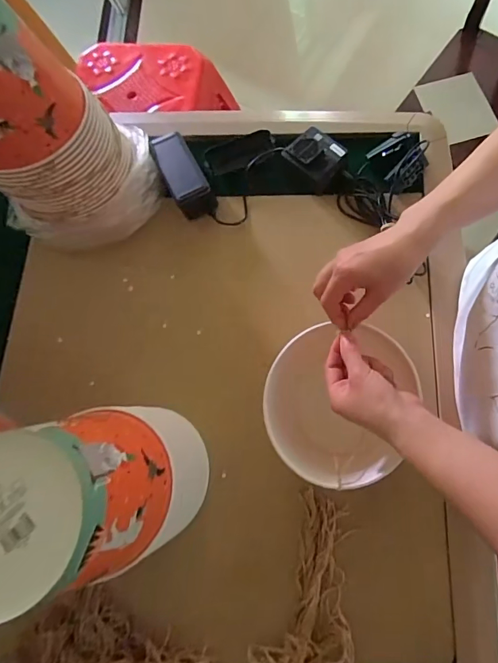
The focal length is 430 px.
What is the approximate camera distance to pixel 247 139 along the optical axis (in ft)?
2.200

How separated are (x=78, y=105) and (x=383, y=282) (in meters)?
0.429

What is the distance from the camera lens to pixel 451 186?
1.226 feet

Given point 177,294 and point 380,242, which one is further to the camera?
point 177,294

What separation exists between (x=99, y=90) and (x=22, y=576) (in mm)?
939

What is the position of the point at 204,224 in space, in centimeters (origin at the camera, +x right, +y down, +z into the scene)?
(-6.1, -17.0, 66.0)

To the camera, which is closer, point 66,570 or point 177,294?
point 66,570

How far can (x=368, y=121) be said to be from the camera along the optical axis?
639mm

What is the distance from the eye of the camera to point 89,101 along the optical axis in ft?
1.864

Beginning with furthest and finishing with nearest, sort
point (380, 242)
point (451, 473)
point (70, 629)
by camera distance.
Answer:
point (70, 629) → point (380, 242) → point (451, 473)

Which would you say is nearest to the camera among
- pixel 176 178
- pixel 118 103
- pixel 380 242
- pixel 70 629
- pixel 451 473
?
pixel 451 473

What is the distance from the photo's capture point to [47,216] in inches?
25.14

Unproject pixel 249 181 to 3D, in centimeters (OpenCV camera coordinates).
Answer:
(0.5, -24.1, 66.2)

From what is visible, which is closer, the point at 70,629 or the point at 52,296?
the point at 70,629

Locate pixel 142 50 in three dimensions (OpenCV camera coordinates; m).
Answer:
(-0.232, -0.642, 0.962)

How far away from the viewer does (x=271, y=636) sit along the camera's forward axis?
556 millimetres

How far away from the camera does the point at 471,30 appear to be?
0.967m

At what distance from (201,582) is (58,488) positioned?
274 millimetres

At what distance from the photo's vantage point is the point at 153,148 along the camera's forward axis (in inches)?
26.50

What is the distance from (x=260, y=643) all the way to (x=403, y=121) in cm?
72.8

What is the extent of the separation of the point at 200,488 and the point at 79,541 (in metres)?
0.218

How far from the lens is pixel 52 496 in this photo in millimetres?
396

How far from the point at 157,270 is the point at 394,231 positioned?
38.9cm
